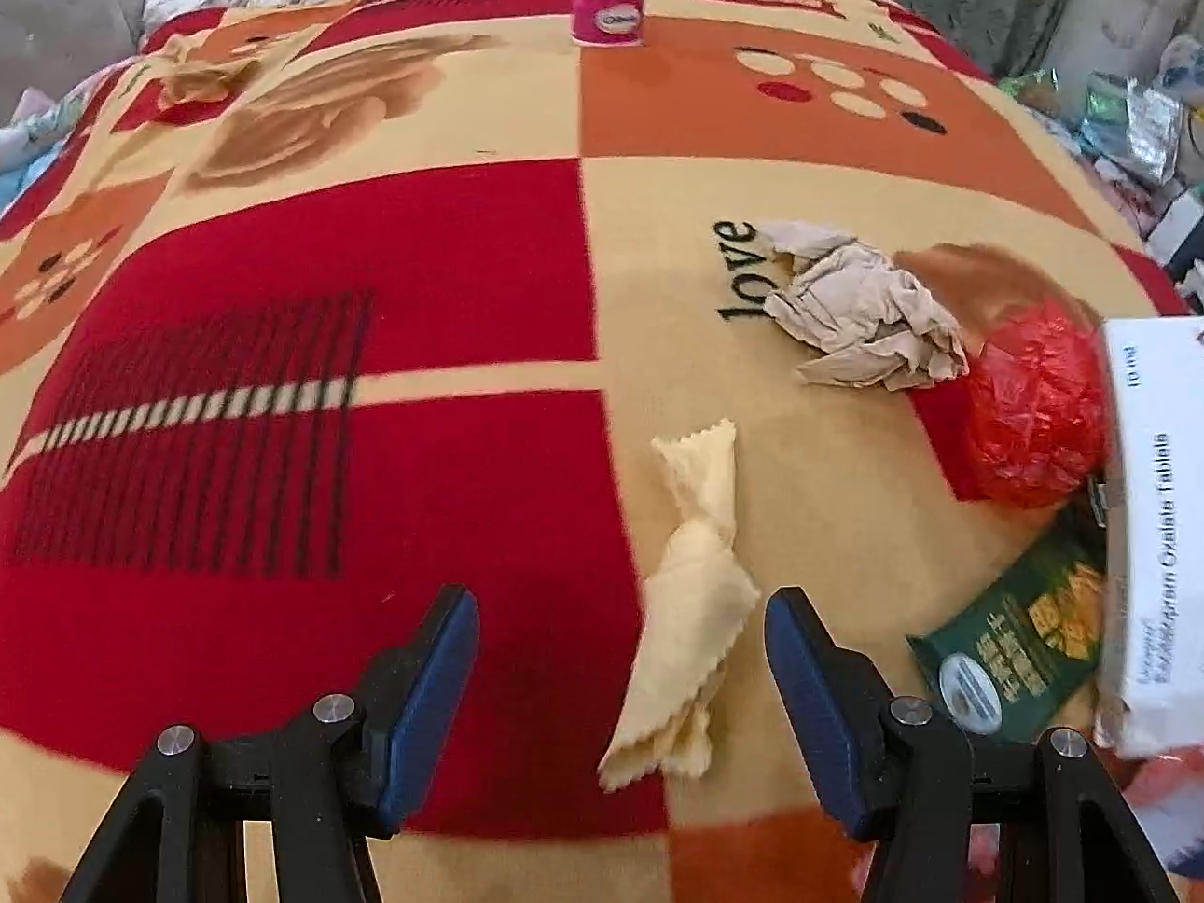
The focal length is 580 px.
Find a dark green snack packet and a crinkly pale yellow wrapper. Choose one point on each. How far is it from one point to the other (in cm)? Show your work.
Dark green snack packet: at (1015, 643), depth ≈ 12.5 cm
Crinkly pale yellow wrapper: at (689, 606), depth ≈ 12.4 cm
Difference in the image plane ≈ 9.4 cm
Depth difference = 12.5 − 12.4 = 0.1 cm
Total distance = √(difference in the image plane² + depth difference²) = √(9.4² + 0.1²) = 9.4 cm
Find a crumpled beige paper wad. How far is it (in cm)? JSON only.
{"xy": [863, 317], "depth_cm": 15.8}
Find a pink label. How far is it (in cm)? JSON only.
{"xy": [607, 19], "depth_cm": 29.5}
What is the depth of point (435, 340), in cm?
17.7
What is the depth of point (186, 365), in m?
0.17
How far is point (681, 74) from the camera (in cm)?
28.7
